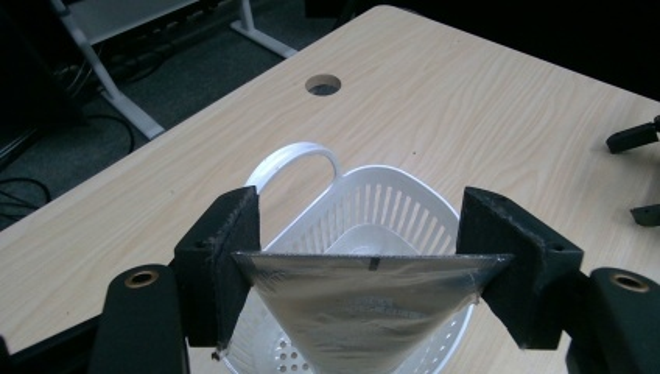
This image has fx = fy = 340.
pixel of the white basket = (389, 211)
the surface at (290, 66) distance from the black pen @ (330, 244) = No black pen in view
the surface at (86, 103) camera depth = 1546 mm
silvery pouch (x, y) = (361, 306)
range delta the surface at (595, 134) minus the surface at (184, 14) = -1507 mm
